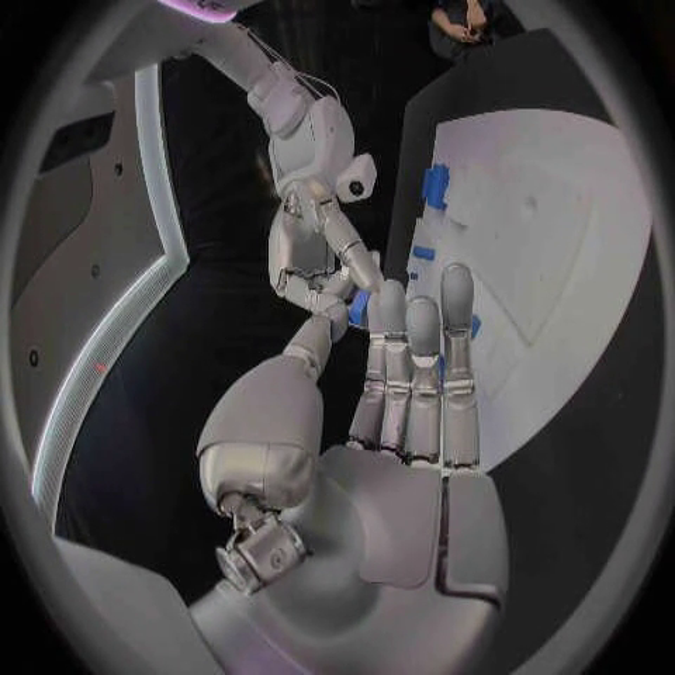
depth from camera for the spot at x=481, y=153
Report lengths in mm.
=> Relative to the camera, the spot at x=481, y=153 sits at a depth of 154 mm.
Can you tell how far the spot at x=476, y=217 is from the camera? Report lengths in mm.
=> The range from the camera to the spot at x=476, y=217 is 185 mm.
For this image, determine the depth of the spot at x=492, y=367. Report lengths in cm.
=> From the lens, the spot at x=492, y=367 is about 16 cm away.
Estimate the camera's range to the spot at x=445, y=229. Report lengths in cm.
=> The spot at x=445, y=229 is at a depth of 26 cm.
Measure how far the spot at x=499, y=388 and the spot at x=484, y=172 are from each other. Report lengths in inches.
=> In the real scene, the spot at x=499, y=388 and the spot at x=484, y=172 are separated by 8 in, point to point.
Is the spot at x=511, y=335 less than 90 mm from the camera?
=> no
